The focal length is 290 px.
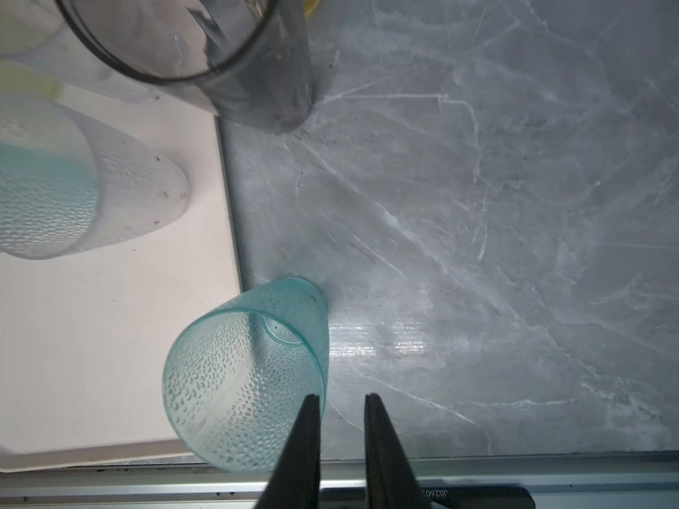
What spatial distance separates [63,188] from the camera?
0.480 ft

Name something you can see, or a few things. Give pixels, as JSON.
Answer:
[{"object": "teal glass", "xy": [248, 378]}]

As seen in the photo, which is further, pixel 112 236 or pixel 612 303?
pixel 612 303

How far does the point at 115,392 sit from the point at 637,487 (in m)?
0.480

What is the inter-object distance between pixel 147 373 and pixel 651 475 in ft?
1.513

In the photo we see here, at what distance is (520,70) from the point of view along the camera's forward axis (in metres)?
0.217

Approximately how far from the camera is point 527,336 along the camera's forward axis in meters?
0.244

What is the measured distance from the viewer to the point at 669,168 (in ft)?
0.722

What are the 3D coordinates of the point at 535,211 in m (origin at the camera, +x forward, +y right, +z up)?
(0.230, 0.162, 0.034)

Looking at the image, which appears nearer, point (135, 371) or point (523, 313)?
point (523, 313)

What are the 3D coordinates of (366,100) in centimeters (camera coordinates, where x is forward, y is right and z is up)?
(22.6, 2.2, 11.6)

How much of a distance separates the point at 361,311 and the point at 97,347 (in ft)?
0.780

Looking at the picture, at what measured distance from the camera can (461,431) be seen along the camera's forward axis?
25.8cm

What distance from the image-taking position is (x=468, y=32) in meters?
0.215

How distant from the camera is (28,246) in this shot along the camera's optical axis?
0.493 ft

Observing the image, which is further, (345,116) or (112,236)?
(345,116)

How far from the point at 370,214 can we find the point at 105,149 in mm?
172

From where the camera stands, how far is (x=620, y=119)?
0.217 m
